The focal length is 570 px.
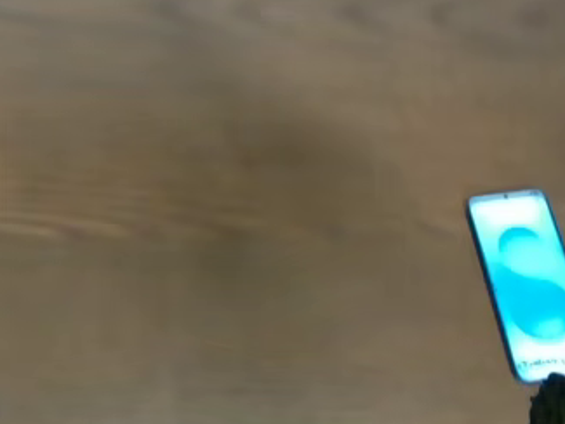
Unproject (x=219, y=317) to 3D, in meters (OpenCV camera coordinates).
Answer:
(-0.050, 0.084, 0.450)

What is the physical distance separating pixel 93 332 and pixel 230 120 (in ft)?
0.720

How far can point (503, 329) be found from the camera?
46.9 cm

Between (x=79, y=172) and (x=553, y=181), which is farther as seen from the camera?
(x=553, y=181)

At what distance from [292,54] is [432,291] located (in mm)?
259

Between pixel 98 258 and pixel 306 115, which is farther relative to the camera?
pixel 306 115

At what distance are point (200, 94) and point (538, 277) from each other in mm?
339

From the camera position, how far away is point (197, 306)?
451 millimetres

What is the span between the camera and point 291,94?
0.534m

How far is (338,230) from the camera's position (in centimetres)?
48.7

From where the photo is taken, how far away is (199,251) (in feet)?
1.537

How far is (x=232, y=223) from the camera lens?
0.480 m

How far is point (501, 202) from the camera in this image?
0.508m

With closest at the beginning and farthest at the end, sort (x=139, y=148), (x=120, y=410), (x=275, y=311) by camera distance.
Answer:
(x=120, y=410), (x=275, y=311), (x=139, y=148)

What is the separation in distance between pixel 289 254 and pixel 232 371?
10.5 cm

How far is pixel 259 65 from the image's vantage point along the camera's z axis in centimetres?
54.4

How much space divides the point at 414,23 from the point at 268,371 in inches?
14.84

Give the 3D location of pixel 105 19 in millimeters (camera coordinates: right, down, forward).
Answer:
(-175, -189, 547)

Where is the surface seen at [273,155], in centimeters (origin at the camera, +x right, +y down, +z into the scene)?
(-0.8, -5.1, 50.8)

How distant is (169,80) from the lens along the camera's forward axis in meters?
0.527

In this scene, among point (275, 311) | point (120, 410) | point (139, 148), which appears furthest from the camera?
point (139, 148)

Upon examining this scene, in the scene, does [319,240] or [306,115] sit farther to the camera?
[306,115]

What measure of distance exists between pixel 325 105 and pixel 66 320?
11.65 inches
